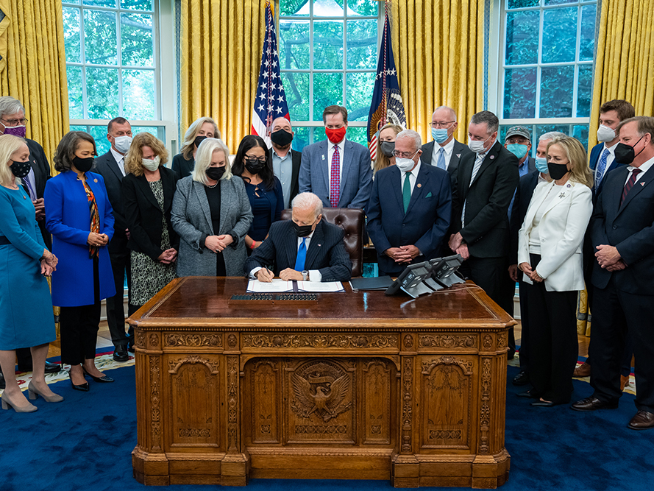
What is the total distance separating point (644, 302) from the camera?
3.14 meters

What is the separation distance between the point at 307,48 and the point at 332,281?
3620mm

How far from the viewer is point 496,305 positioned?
2.68 meters

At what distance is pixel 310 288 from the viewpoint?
2945mm

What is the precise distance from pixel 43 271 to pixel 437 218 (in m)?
2.40

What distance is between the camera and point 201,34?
5542 mm

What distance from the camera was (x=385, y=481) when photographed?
8.39ft

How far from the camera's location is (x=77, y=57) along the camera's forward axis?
215 inches

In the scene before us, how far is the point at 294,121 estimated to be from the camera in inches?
240

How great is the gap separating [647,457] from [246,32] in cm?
474

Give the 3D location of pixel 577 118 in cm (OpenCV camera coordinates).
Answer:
(237, -120, 551)

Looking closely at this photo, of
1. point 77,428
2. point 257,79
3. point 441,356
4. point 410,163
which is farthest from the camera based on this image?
point 257,79

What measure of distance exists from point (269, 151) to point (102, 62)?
8.31 ft

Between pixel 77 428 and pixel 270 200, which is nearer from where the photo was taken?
pixel 77 428

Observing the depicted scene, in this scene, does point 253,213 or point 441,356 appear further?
point 253,213

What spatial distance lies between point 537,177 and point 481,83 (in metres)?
2.07

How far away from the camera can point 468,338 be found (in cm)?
243

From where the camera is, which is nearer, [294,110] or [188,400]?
[188,400]

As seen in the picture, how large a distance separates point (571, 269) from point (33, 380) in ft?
10.6

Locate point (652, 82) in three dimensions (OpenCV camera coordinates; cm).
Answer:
(267, -134, 479)

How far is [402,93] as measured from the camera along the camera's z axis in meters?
5.70

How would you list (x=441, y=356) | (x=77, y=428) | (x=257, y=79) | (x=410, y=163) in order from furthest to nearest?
(x=257, y=79), (x=410, y=163), (x=77, y=428), (x=441, y=356)

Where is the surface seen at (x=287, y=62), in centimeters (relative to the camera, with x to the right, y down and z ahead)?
(-41, -188, 599)
